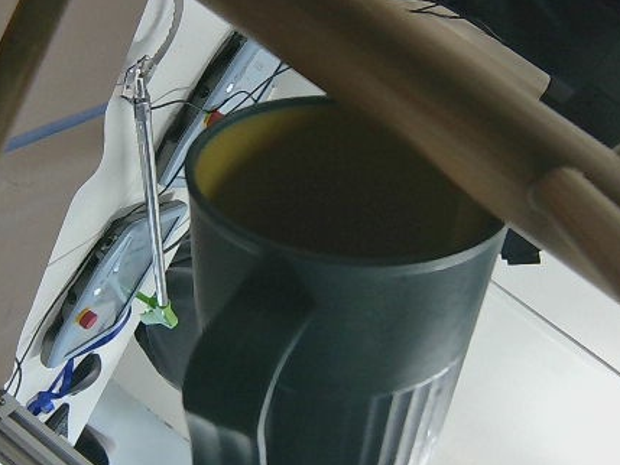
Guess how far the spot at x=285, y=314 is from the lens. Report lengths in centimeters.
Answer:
13.8cm from the camera.
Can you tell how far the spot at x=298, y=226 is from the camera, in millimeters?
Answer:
That's 185mm.
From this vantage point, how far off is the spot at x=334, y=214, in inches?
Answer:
Somewhere near 7.2in.
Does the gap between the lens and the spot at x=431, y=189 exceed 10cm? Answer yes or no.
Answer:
Yes
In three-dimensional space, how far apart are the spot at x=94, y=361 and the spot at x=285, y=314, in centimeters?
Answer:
It's about 134.1cm.
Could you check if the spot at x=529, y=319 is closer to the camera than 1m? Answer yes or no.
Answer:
No
